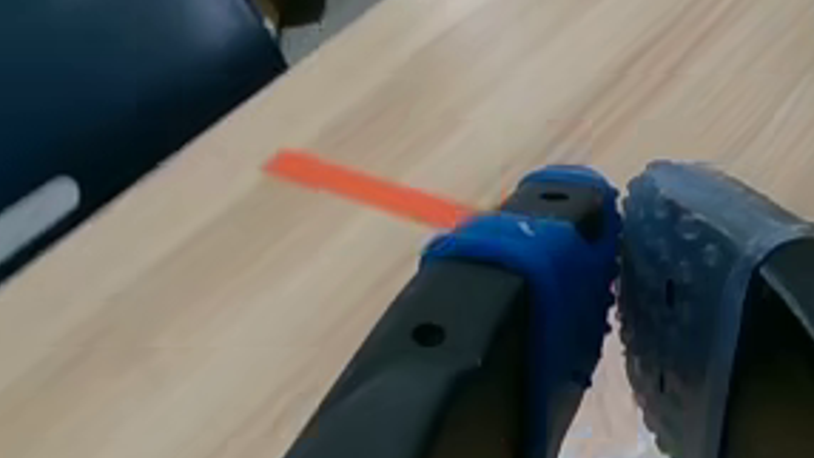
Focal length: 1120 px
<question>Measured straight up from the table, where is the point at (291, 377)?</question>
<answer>about 0.0 inches</answer>
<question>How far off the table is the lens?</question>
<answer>about 12.7 inches</answer>
